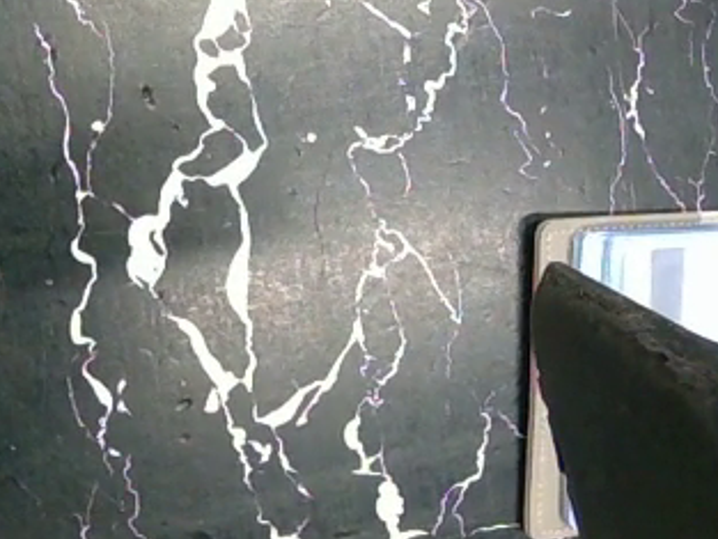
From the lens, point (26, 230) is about 24.4 centimetres away.
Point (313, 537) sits 28.7 centimetres from the camera.
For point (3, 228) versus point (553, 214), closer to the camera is point (3, 228).
